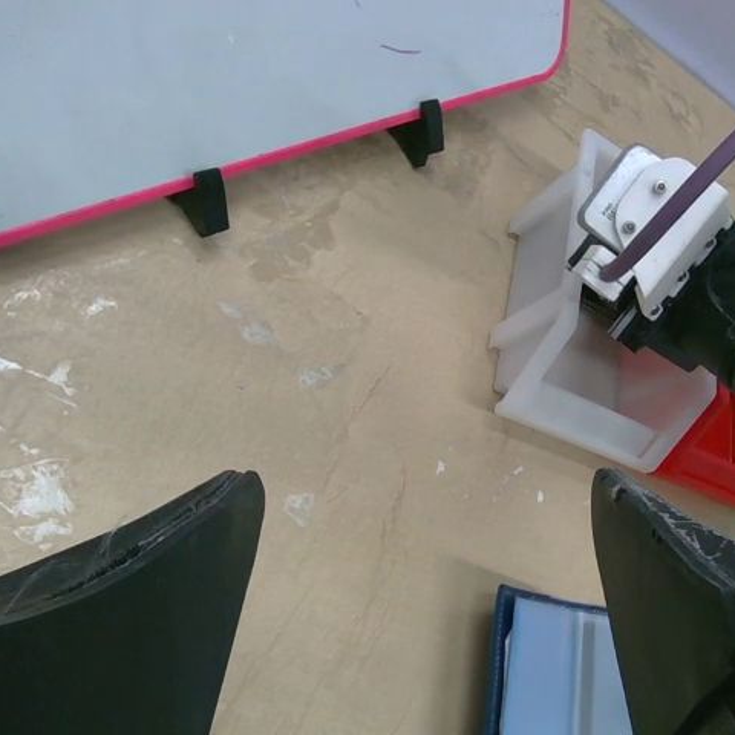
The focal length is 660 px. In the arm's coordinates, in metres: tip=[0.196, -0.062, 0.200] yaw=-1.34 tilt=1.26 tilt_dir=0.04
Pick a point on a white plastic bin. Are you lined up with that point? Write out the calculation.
White plastic bin: at (613, 421)
Going straight down, the gripper lands at: (225, 557)
Offset right in the image ~ 0.205 m
Offset up in the image ~ 0.086 m
Image right, in the arm's axes = (cos(yaw), sin(yaw)) = (cos(-1.34), sin(-1.34)) = (0.229, -0.973)
Image up, in the arm's axes = (-sin(yaw), cos(yaw)) = (0.973, 0.229)
Move = offset right * image right + offset up * image up = 0.205 * (0.229, -0.973) + 0.086 * (0.973, 0.229) = (0.131, -0.180) m
Goal = tip + move = (0.196, -0.062) + (0.131, -0.180) = (0.327, -0.242) m
Distance to move = sqrt(0.131**2 + (-0.180)**2) = 0.223 m
Lined up (within 0.02 m)? 0.223 >= 0.02, so no
